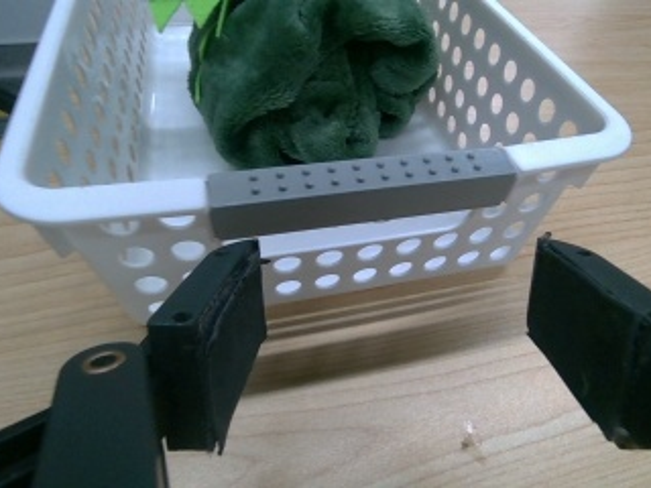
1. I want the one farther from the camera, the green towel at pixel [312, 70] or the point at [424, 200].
The green towel at pixel [312, 70]
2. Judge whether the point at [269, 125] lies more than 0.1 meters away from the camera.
Yes
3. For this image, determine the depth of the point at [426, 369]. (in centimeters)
About 15.8 centimeters
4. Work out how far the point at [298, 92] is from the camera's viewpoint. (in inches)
About 6.9 inches
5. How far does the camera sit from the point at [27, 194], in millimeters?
About 106 millimeters
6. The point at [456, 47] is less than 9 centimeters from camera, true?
No
